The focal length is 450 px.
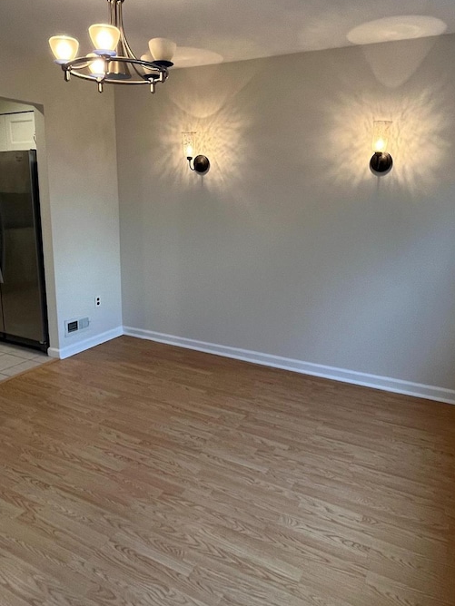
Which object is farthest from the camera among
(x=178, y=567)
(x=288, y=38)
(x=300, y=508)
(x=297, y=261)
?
(x=297, y=261)

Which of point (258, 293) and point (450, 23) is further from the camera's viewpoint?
point (258, 293)

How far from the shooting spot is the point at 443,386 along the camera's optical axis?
332 centimetres

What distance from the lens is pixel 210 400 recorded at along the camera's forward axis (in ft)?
11.1

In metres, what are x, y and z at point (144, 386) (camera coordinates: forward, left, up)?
(3.60, 0.65, -0.65)

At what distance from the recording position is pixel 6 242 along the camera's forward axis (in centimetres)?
412

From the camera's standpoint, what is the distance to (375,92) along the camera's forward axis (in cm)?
310

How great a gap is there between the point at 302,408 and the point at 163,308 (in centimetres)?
183

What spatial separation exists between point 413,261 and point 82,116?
10.0 ft

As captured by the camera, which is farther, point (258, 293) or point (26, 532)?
point (258, 293)

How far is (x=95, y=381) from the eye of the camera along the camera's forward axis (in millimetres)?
3677

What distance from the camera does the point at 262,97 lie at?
352 centimetres

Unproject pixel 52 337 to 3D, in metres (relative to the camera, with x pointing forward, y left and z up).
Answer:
(4.15, 1.59, -0.30)

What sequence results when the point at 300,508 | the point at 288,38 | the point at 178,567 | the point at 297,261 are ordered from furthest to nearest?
the point at 297,261, the point at 288,38, the point at 300,508, the point at 178,567

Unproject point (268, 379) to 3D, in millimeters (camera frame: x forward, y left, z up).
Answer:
(3740, -335, -622)

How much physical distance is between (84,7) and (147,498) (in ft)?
8.77

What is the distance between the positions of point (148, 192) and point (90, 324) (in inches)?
54.6

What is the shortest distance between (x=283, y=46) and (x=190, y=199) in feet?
4.85

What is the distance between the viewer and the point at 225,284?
405cm

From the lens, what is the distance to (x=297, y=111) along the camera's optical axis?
3400mm

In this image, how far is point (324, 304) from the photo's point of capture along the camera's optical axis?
11.9 ft

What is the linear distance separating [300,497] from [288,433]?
0.61m

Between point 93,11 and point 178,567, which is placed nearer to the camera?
point 178,567
